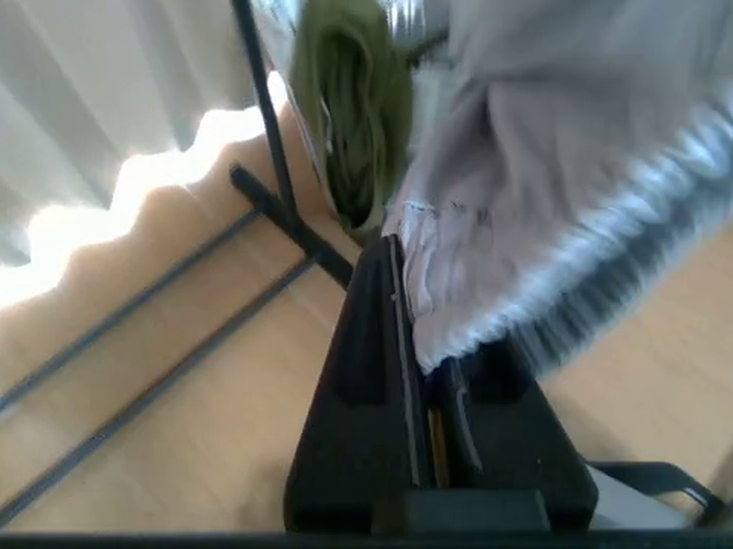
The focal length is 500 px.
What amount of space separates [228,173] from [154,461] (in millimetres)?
558

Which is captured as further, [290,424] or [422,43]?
[290,424]

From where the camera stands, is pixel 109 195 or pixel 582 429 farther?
pixel 109 195

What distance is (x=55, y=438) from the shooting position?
0.784 meters

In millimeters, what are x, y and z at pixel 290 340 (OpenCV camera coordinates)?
(-132, 116, 874)

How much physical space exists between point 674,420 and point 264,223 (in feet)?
2.569

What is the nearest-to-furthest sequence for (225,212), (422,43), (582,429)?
(422,43) < (582,429) < (225,212)

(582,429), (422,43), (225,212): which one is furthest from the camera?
(225,212)

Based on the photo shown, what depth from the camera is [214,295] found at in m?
0.902

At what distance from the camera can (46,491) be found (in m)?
0.760

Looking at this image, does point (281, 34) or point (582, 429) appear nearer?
point (281, 34)

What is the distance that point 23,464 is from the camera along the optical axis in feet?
2.502

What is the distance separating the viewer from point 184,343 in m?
0.861

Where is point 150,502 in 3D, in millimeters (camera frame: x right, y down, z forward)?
(-329, 348, 757)

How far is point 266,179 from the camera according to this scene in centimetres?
101.7

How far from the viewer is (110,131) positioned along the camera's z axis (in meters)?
0.907

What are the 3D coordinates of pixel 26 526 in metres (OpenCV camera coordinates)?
(-0.505, 0.376, 0.740)

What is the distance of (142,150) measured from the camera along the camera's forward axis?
97.7 centimetres

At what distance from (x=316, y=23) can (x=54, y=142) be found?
61.5cm

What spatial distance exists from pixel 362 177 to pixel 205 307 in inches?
17.58

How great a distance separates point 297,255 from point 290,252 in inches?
0.55

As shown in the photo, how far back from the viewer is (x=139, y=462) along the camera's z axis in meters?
0.780

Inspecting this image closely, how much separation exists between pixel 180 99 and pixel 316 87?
1.837ft
